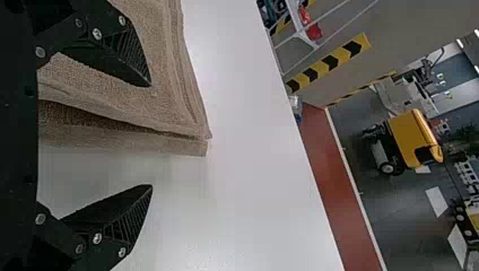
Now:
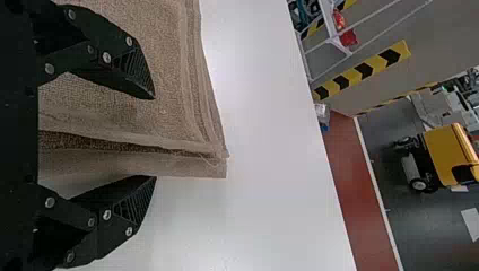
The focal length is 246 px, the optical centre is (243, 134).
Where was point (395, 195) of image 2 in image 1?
[367, 180]
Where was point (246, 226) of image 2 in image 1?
[230, 172]
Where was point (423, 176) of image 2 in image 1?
[390, 160]
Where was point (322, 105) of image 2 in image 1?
[294, 97]
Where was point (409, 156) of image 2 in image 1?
[377, 142]
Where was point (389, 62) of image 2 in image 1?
[352, 53]
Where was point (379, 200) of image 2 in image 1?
[352, 185]
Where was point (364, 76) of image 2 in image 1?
[331, 67]
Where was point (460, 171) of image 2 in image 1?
[421, 152]
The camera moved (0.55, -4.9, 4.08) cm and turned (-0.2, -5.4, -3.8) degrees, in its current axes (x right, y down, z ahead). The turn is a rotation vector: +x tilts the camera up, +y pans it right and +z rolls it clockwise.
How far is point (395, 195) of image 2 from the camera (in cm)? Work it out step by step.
Match in image 1: (367, 180)
Lens distortion: small
Without the rotation = (367, 180) rotated by (0.2, 5.4, 3.8) degrees = (394, 191)
Parallax in y = 191 - 195 = -4 px, too small to triangulate
Depth: about 284.4 cm
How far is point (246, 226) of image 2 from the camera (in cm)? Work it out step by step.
Match in image 1: (230, 172)
Lens distortion: small
Without the rotation = (230, 172) rotated by (0.2, 5.4, 3.8) degrees = (251, 171)
Parallax in y = 171 - 226 = -55 px
Pixels from centre = 171 - 134 = 37 px
Depth = (focal length * move down - pixels from centre * move ahead) / parallax = (246 * (-4.9) - 37 * 4.08) / (-55) = (-1205.4 - 150.96) / (-55) = -1356.36 / (-55) = 24.7 cm
